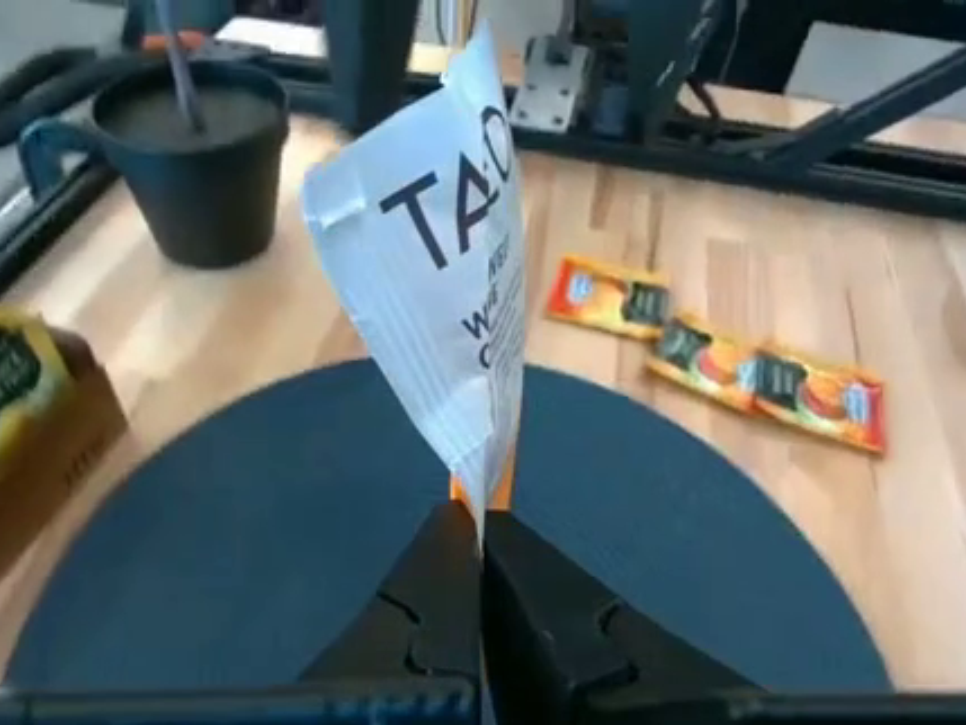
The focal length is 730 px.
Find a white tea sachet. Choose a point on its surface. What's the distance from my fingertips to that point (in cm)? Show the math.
Where the fingertips would meet: pixel (486, 540), depth ~ 11.0 cm
White tea sachet: pixel (415, 194), depth ~ 9.4 cm
Forward = object depth - fingertip depth = 9.4 - 11.0 = -1.6 cm
Right of the fingertips ~ -1.1 cm
Down from the fingertips ~ -4.7 cm
Straight-line distance = sqrt(forward**2 + right**2 + down**2) = sqrt((-1.6)**2 + (-1.1)**2 + (-4.7)**2) = 5.1 cm
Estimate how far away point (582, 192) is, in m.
0.574
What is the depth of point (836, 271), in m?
0.518
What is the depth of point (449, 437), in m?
0.100
